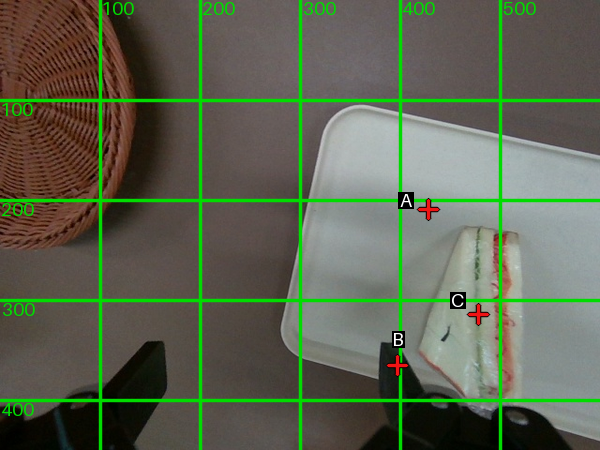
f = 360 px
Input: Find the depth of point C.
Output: 29.8 cm
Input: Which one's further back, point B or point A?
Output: point A
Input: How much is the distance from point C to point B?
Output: 20.8 cm
